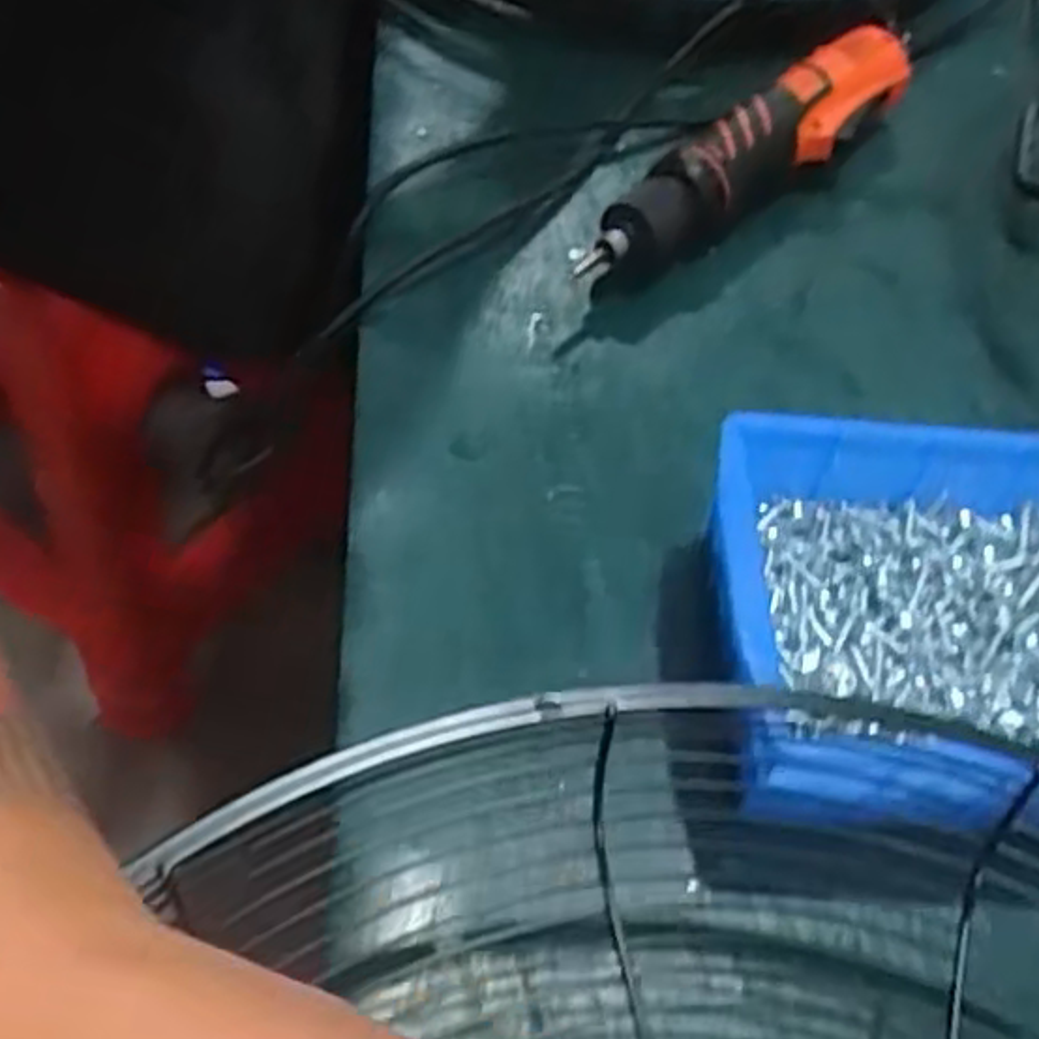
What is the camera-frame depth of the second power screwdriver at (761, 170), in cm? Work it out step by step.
Edges: (573, 277), (906, 42)
Actual span across the view ~ 20.4 cm
Apparent span = sqrt((906 - 573)**2 + (277 - 42)**2) = 408 px
Focal length ~ 1200 px
Depth = focal length * actual span / apparent span = 1200 * 20.4 / 408 = 60.0 cm
